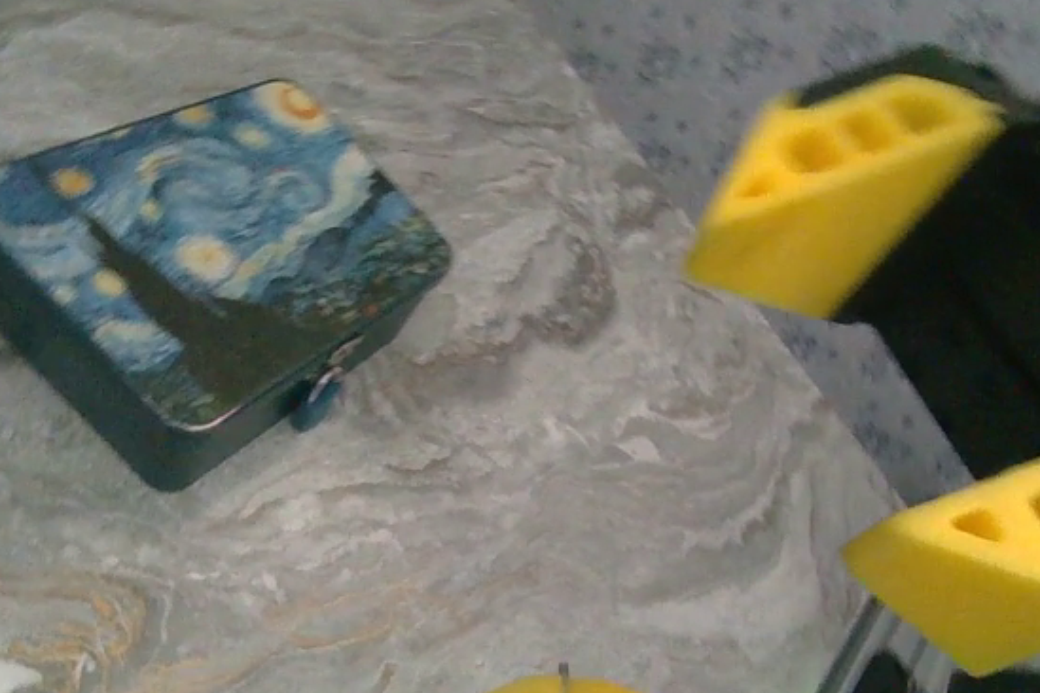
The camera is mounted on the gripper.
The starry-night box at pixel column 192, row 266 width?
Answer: 7.2 inches
